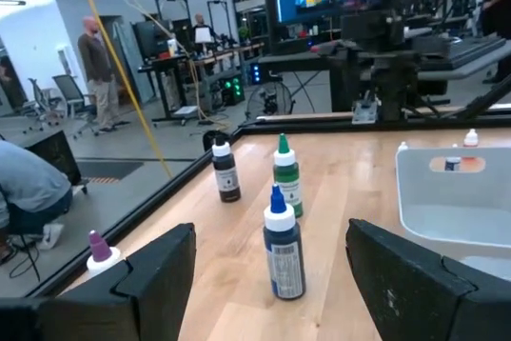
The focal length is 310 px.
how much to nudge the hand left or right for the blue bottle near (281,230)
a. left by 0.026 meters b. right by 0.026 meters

b

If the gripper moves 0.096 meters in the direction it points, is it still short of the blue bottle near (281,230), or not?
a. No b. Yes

b

